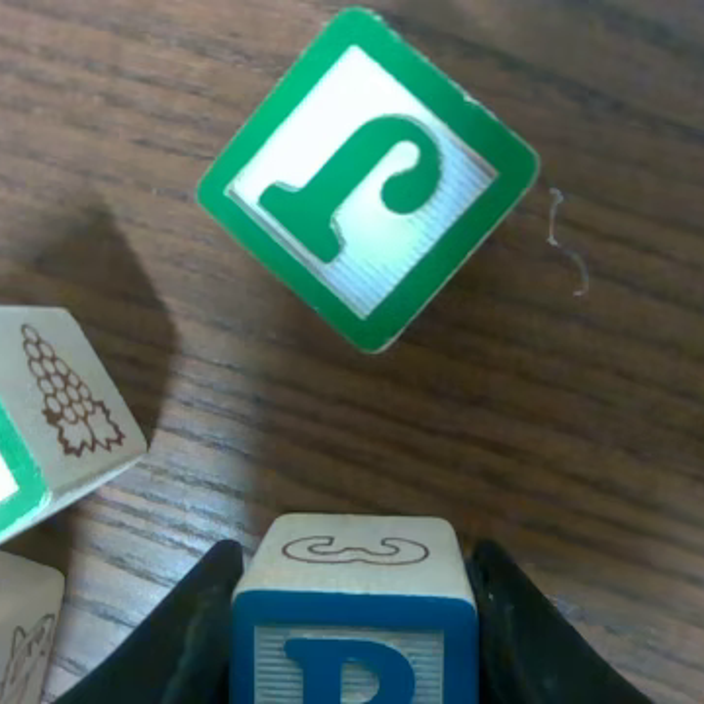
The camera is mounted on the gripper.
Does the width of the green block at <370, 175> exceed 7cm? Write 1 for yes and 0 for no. 0
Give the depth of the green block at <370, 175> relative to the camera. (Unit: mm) The green block at <370, 175> sits 73mm from the camera.
